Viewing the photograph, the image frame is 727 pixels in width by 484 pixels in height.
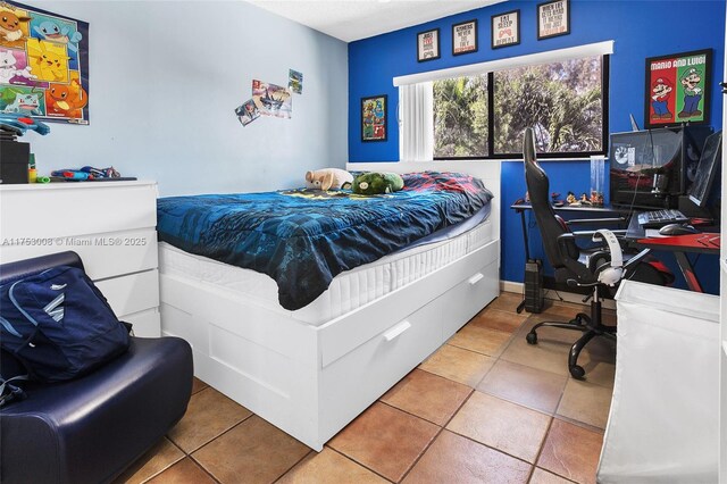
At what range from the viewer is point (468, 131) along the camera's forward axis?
3.94 metres

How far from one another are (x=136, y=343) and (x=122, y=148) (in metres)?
1.66

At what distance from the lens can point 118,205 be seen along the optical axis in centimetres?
213

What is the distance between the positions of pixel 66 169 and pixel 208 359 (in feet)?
4.86

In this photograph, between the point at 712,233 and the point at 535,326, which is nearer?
the point at 712,233

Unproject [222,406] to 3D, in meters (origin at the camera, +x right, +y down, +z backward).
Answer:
(-0.66, 0.76, -1.95)

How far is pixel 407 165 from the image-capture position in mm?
4090

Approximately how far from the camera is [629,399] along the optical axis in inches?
53.7

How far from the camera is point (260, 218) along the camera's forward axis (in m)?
1.79

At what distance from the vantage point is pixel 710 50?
271cm

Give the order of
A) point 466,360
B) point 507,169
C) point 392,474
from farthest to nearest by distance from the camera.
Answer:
point 507,169, point 466,360, point 392,474

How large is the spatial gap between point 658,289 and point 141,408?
69.6 inches

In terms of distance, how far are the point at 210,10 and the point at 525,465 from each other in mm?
3584

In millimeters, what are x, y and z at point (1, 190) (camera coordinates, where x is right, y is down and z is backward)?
(-1487, -212, -1729)

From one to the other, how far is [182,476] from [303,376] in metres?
0.54

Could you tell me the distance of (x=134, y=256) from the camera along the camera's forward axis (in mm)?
2205

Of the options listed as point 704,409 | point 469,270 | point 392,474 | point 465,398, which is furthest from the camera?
point 469,270

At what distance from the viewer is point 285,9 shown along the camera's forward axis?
3.68 meters

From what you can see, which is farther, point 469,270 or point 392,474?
point 469,270

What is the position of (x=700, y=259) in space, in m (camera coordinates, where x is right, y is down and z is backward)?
(2.29, 0.12, -2.86)

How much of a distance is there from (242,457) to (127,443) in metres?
0.41

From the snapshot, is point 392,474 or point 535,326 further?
point 535,326

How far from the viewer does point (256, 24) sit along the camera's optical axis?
142 inches
